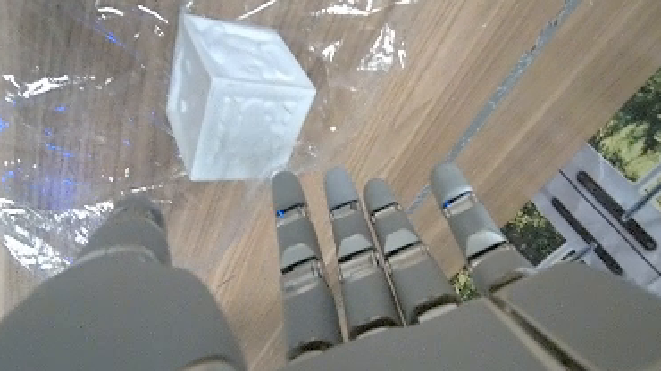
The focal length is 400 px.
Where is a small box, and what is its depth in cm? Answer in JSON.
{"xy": [234, 98], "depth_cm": 17.6}
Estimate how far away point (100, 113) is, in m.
0.207
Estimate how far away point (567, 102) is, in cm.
43.3
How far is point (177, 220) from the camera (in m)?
0.289
